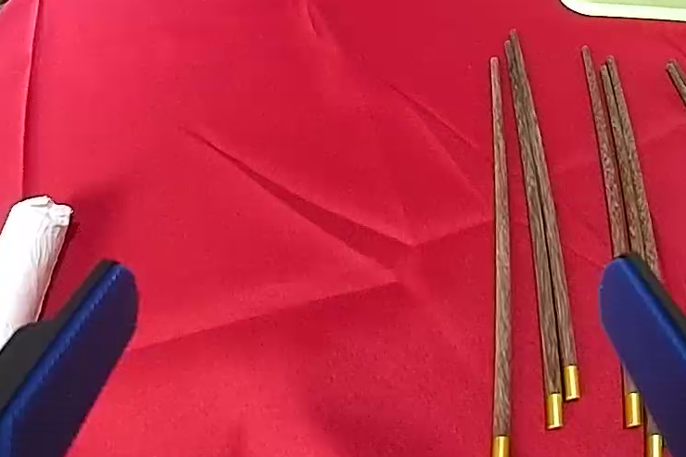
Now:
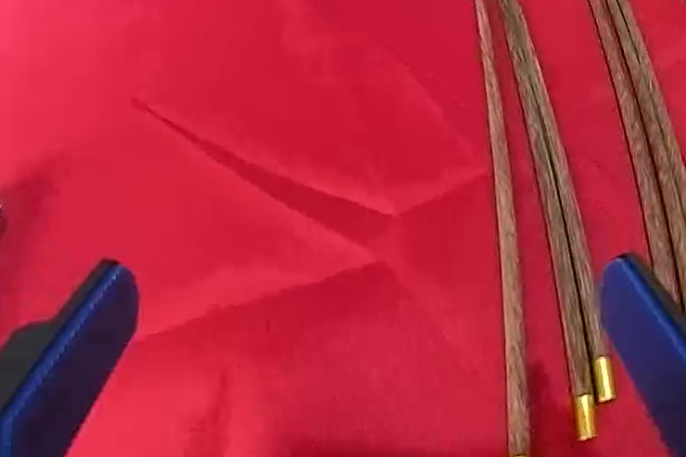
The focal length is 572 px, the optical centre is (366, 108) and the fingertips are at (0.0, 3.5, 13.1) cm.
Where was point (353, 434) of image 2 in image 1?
[368, 418]
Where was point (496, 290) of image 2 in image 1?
[491, 309]
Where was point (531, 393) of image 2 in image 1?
[513, 389]
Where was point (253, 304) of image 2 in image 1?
[288, 310]
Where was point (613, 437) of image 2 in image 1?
[575, 430]
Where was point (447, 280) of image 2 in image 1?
[452, 301]
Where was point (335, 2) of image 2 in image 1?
[371, 61]
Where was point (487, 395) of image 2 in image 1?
[480, 391]
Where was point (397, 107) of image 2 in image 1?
[419, 156]
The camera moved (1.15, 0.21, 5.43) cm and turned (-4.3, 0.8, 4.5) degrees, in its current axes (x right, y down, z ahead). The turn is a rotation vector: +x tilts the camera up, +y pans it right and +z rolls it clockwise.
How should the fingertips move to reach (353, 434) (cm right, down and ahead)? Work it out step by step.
Match in image 1: (368, 418)
Lens distortion: large, but it has little effect on this depth
Without the rotation = (368, 418) rotated by (4.3, -0.8, -4.5) degrees = (382, 364)
Shift in y = 364 − 434 = -70 px
Pixels from centre = 364 − 108 = 256 px
Depth = (focal length × move down − pixels from centre × move ahead) ÷ shift = (572 × 0.21 − 256 × 5.43) ÷ (-70) = (120.12 − 1390.08) ÷ (-70) = -1269.96 ÷ (-70) = 18.1 cm
Right of the camera ≈ -0.4 cm
Down from the camera ≈ 11.7 cm
Offset = (right, down, depth) − fingertips = (-0.4, 11.7, 18.1) − (0.0, 3.5, 13.1) = (-0.4, 8.2, 5.0) cm
Between the fingers? no
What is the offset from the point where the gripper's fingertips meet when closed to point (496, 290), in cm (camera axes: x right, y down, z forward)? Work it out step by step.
Match in image 1: (491, 309)
Lens distortion: too large to triangulate
Depth ≈ 20.0 cm
Right of the camera ≈ 4.8 cm
Down from the camera ≈ 6.7 cm
Offset = (right, down, depth) − fingertips = (4.8, 6.7, 20.0) − (0.0, 3.5, 13.1) = (4.8, 3.2, 6.9) cm
Between the fingers? no
